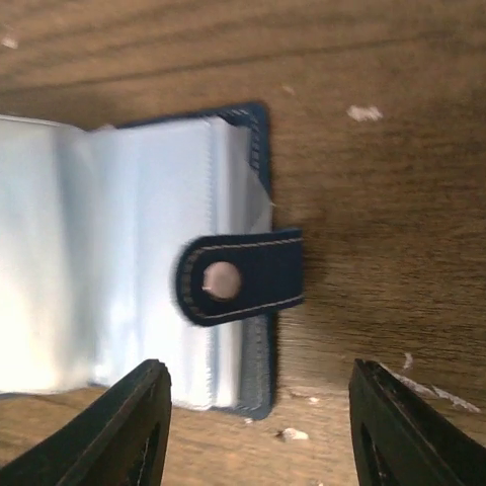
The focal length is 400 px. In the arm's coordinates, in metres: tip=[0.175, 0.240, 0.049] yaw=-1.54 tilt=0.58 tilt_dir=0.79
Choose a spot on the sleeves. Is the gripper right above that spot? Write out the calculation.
Sleeves: at (84, 253)
Where the gripper would land: (306, 346)
Gap right in the picture ≈ -0.074 m
Gap up in the picture ≈ 0.029 m
Picture right, in the arm's axes = (cos(yaw), sin(yaw)) = (cos(-1.54), sin(-1.54)) = (0.031, -1.000)
Picture up, in the arm's axes = (-sin(yaw), cos(yaw)) = (1.000, 0.031)
Move = gap right × picture right + gap up × picture up = -0.074 × (0.031, -1.000) + 0.029 × (1.000, 0.031) = (0.027, 0.075) m
New position = tip + move = (0.175, 0.240) + (0.027, 0.075) = (0.202, 0.315) m
Length of the move = √(0.027² + 0.075²) = 0.080 m
Lined up (within 0.02 m)? 0.080 ≥ 0.02, so no
